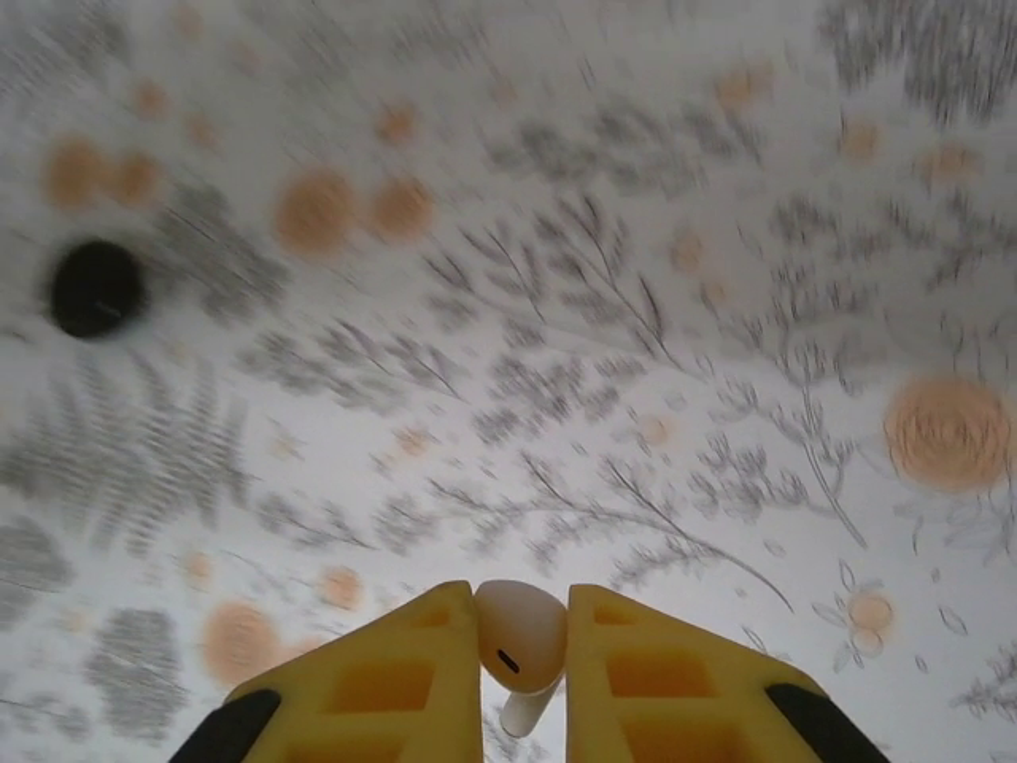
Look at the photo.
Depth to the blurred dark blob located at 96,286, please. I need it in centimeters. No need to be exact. 28 centimetres
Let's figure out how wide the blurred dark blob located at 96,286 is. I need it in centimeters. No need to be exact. 4 centimetres
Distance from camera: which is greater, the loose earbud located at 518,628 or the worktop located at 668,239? the worktop
